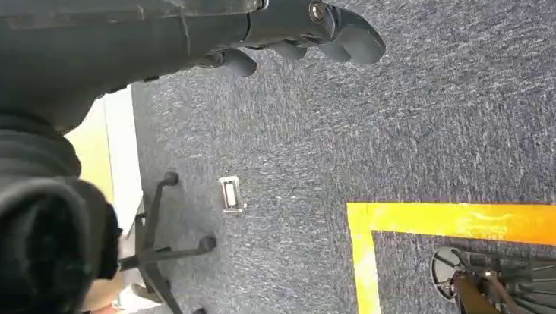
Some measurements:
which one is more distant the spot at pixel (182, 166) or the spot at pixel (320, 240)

spot at pixel (182, 166)

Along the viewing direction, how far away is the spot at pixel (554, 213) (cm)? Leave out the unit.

42.5

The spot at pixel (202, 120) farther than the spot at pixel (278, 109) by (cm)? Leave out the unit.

24.3

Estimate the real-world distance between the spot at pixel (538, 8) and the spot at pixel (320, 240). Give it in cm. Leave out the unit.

56.9

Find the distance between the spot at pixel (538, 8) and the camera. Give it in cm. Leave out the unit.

43.1

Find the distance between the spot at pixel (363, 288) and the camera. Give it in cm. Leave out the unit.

66.7

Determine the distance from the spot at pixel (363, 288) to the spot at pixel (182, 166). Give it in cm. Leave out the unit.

74.5

